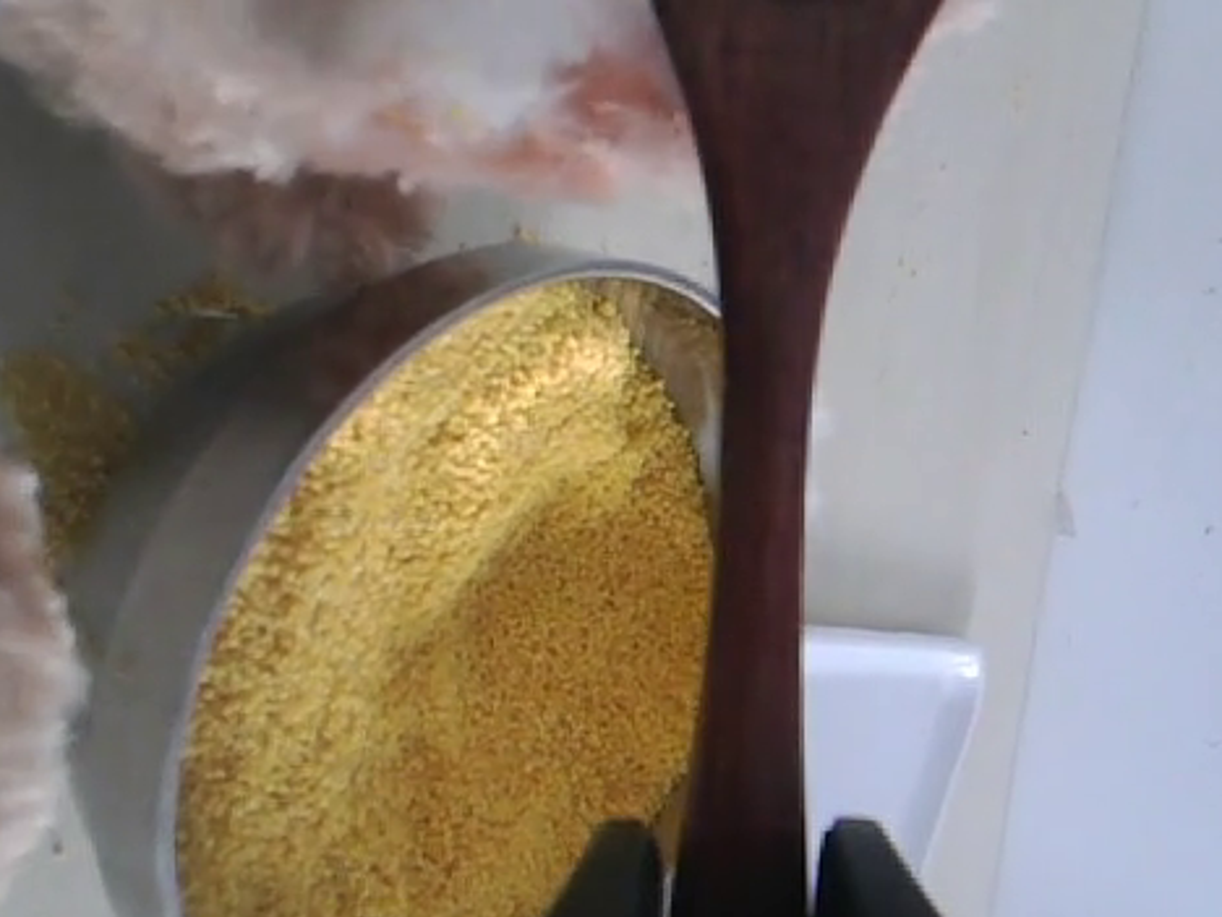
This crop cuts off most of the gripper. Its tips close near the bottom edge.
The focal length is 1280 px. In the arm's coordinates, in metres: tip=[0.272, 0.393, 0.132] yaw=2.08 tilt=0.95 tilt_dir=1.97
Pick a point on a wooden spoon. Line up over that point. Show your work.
Wooden spoon: at (787, 79)
Going straight down, the gripper lands at: (130, 613)
Error right in the picture ~ 0.017 m
Error up in the picture ~ 0.071 m
Picture right, in the arm's axes = (cos(yaw), sin(yaw)) = (cos(2.08), sin(2.08)) = (-0.487, 0.873)
Picture up, in the arm's axes = (-sin(yaw), cos(yaw)) = (-0.873, -0.487)
Move = error right * picture right + error up * picture up = 0.017 * (-0.487, 0.873) + 0.071 * (-0.873, -0.487) = (-0.070, -0.020) m
Goal = tip + move = (0.272, 0.393) + (-0.070, -0.020) = (0.202, 0.373) m
Distance to move = sqrt((-0.070)**2 + (-0.020)**2) = 0.073 m
Lined up to begin with (within 0.02 m)? 0.073 >= 0.02, so no
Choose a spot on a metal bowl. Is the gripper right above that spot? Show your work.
Metal bowl: at (241, 429)
Going straight down, the gripper lands at: (130, 613)
Error right in the picture ~ 0.014 m
Error up in the picture ~ 0.024 m
Picture right, in the arm's axes = (cos(yaw), sin(yaw)) = (cos(2.08), sin(2.08)) = (-0.487, 0.873)
Picture up, in the arm's axes = (-sin(yaw), cos(yaw)) = (-0.873, -0.487)
Move = error right * picture right + error up * picture up = 0.014 * (-0.487, 0.873) + 0.024 * (-0.873, -0.487) = (-0.028, 0.001) m
Goal = tip + move = (0.272, 0.393) + (-0.028, 0.001) = (0.244, 0.394) m
Distance to move = sqrt((-0.028)**2 + 0.001**2) = 0.028 m
Lined up (within 0.02 m)? 0.028 >= 0.02, so no
